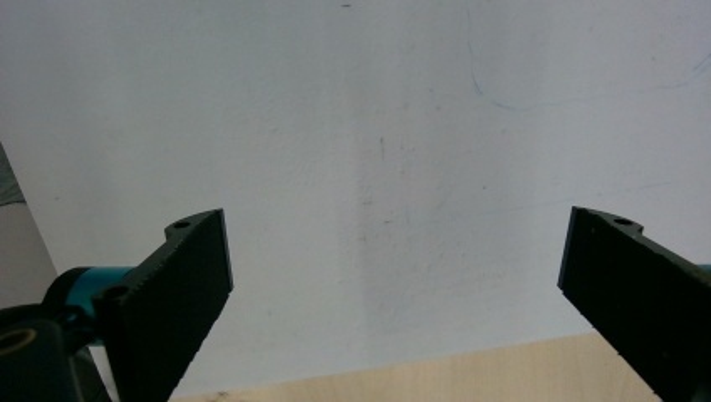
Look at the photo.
The z-distance from the camera to the spot at pixel 539,295 is 11.5 in.
The vector from the spot at pixel 547,349 to the spot at pixel 574,158 has a length of 7.1 in.
The spot at pixel 534,77 appears at a camera distance of 9.5 in.
In the real scene, the spot at pixel 539,295 and the spot at pixel 557,161 are separated by 4.3 in, point to point.
